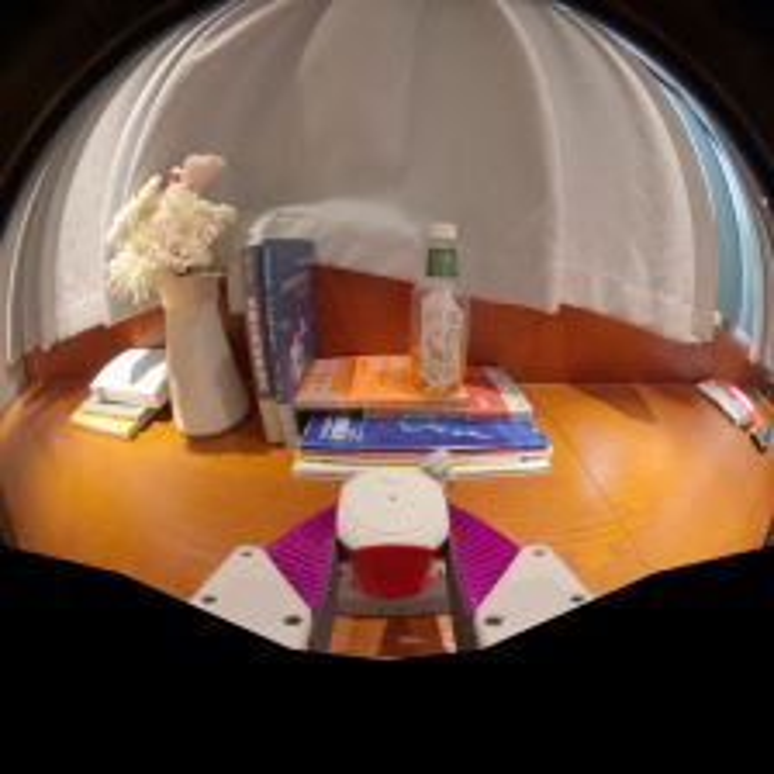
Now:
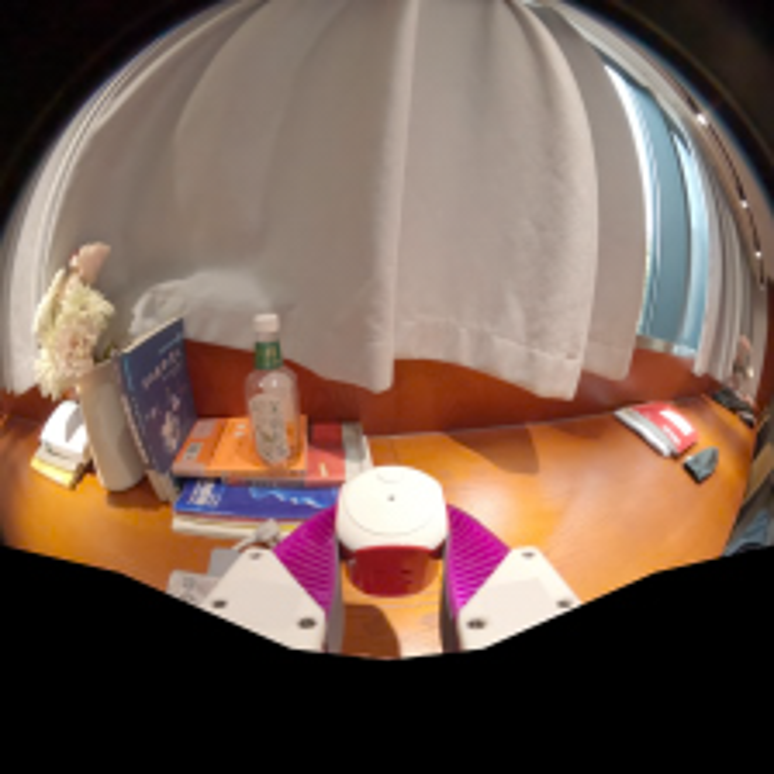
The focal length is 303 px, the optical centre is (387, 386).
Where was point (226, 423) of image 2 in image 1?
[355, 360]
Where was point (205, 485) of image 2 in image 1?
[338, 421]
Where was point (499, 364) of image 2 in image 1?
[629, 309]
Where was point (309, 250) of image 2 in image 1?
[464, 181]
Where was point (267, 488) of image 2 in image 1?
[422, 422]
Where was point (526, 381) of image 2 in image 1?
[654, 325]
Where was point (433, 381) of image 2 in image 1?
[566, 329]
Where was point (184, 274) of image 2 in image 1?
[314, 201]
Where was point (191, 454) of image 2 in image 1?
[320, 385]
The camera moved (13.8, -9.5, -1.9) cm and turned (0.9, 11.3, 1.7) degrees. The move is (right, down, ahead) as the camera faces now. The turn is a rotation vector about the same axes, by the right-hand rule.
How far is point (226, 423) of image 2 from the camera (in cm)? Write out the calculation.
Match in image 1: (355, 360)
Lens distortion: too large to triangulate
Estimated depth ≈ 46.9 cm
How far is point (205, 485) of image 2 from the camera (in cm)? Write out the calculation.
Match in image 1: (338, 421)
Lens distortion: too large to triangulate
Estimated depth ≈ 36.5 cm
